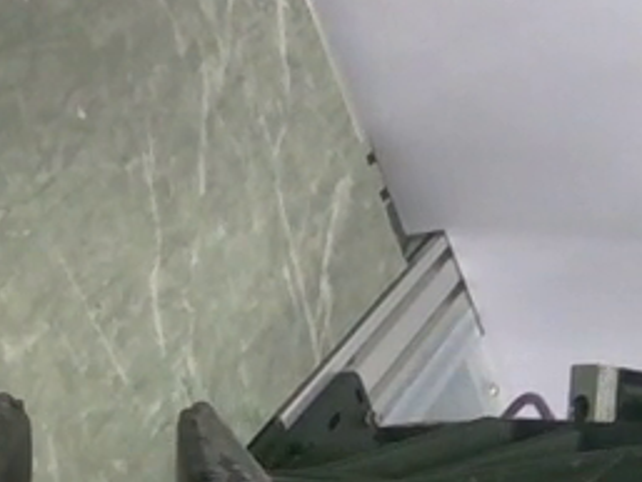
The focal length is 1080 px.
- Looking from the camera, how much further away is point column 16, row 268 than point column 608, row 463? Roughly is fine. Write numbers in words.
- Twelve inches
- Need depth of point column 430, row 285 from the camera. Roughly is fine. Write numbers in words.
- Thirty-three inches
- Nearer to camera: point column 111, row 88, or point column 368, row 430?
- Point column 111, row 88
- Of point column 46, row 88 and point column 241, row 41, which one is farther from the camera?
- Point column 241, row 41
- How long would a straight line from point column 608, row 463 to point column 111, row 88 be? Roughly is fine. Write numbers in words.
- Seventeen inches
